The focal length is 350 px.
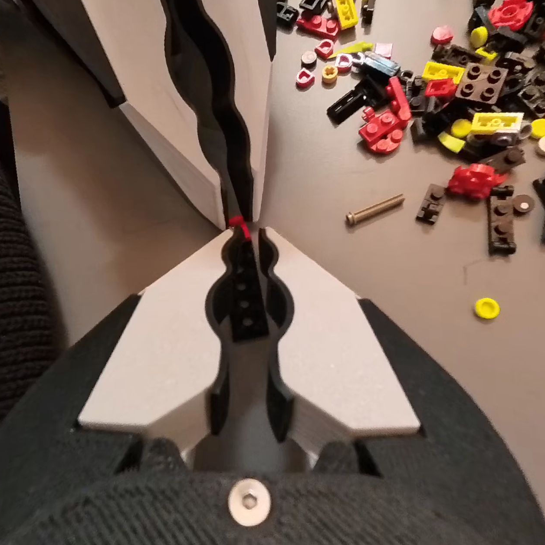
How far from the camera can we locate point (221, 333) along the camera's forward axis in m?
0.15

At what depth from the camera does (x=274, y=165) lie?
0.549 feet

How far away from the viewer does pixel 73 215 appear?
0.18m

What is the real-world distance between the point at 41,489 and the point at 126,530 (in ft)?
0.06

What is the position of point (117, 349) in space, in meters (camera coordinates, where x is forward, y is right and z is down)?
(0.077, -0.035, 0.017)

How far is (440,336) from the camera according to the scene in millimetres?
146

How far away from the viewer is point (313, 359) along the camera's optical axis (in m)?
0.08

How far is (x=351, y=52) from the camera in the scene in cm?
16.9

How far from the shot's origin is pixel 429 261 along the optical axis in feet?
0.49

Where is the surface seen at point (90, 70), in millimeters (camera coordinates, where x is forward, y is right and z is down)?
(102, -57, -63)

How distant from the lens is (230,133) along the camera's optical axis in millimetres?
143

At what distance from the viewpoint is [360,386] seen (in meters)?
0.07

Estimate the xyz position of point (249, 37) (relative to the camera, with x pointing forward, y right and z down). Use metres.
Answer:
(0.128, -0.009, -0.089)
